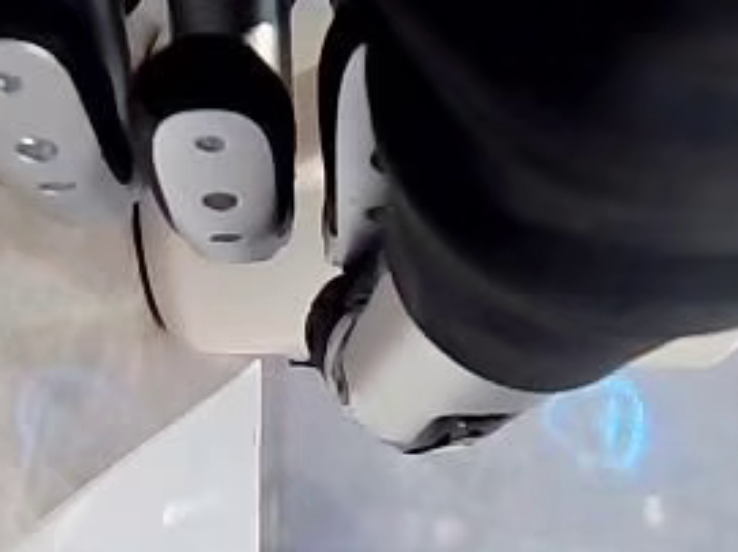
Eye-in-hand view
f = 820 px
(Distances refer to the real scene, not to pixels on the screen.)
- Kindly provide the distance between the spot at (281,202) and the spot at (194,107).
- approx. 2.3 centimetres
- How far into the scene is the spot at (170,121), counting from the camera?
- approx. 9.9 centimetres
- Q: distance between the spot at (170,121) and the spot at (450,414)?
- approx. 5.3 centimetres
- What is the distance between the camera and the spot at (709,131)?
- approx. 5.3 centimetres
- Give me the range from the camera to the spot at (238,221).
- approx. 12.0 centimetres
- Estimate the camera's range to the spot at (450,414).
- approx. 11.2 centimetres
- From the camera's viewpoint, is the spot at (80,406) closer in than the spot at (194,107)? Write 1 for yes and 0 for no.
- 0
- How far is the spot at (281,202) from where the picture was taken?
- approx. 11.7 centimetres
